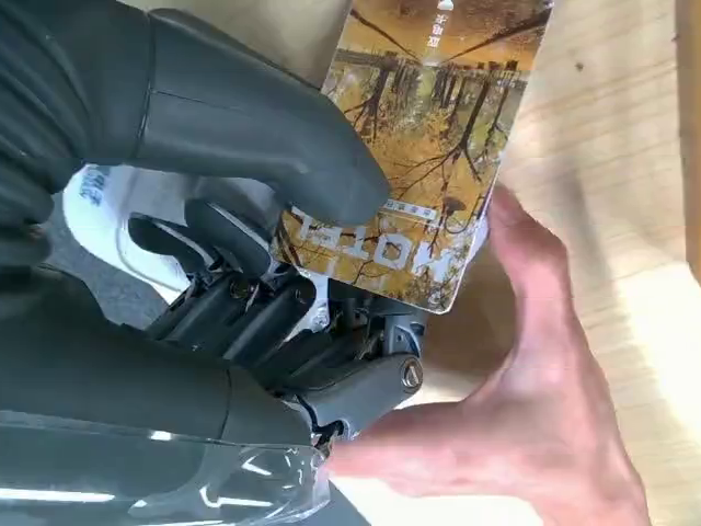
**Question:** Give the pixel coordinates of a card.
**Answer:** [424, 144]

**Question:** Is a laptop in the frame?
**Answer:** No

